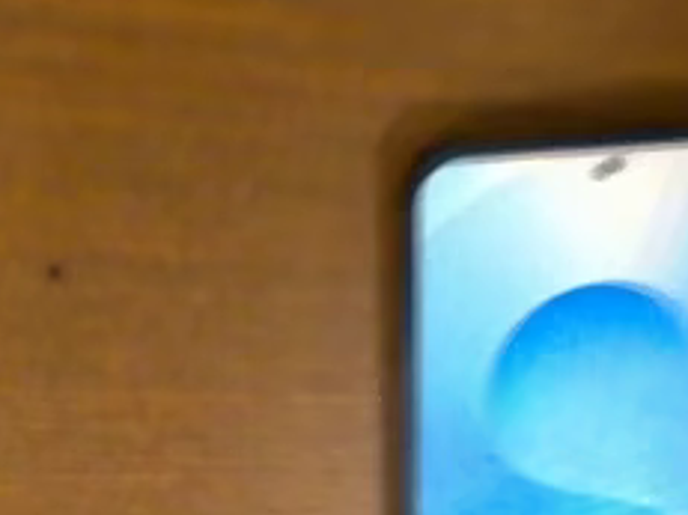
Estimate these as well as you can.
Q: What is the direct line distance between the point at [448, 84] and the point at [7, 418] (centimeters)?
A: That's roughly 10.7cm.
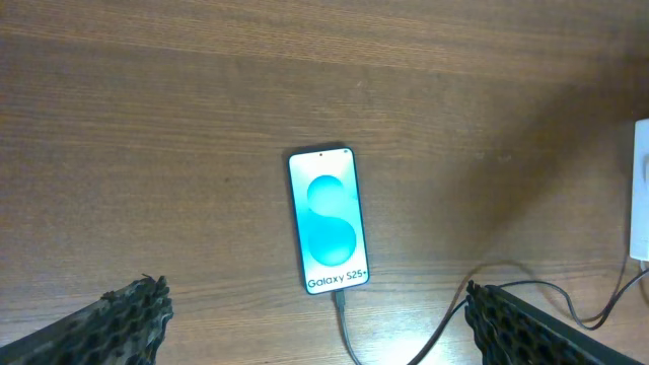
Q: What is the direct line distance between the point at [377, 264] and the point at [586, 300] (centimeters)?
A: That's roughly 33.1cm.
